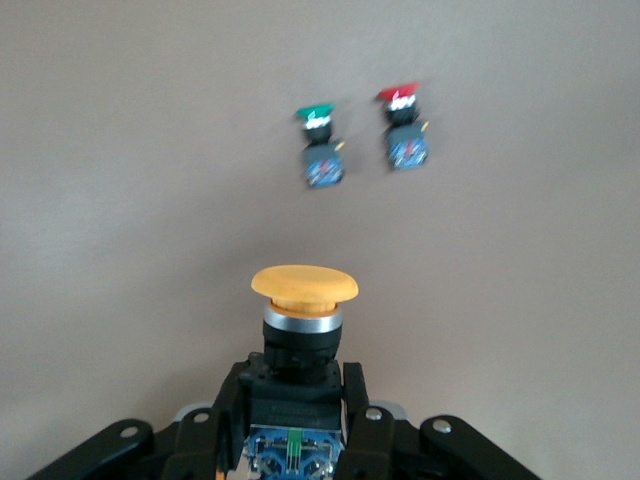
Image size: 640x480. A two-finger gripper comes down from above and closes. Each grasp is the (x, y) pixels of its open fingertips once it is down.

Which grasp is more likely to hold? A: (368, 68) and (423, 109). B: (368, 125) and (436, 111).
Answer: B

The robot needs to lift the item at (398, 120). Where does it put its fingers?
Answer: [[374, 131], [432, 121]]

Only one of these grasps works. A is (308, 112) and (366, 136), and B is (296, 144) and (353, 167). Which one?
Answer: B

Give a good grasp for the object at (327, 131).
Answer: [[295, 149], [349, 141]]

